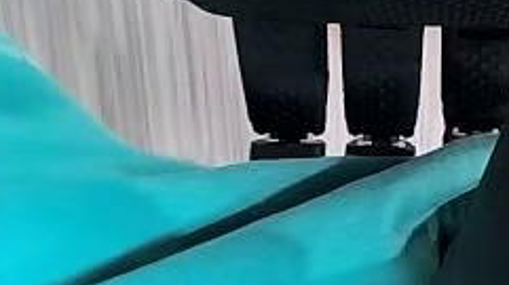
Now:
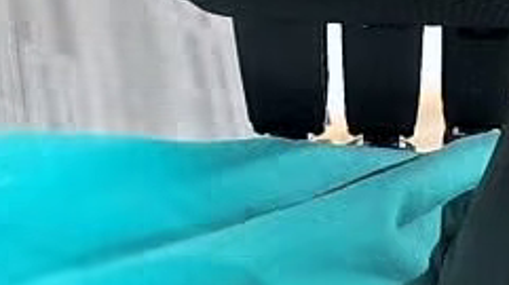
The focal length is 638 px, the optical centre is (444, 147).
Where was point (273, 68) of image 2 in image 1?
on the gripper
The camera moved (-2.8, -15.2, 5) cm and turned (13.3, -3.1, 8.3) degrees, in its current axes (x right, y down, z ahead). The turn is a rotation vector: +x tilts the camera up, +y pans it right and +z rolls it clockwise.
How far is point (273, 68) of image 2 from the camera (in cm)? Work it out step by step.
In image 1: it moves with the camera, so can't triangulate
Depth ≈ 11.3 cm
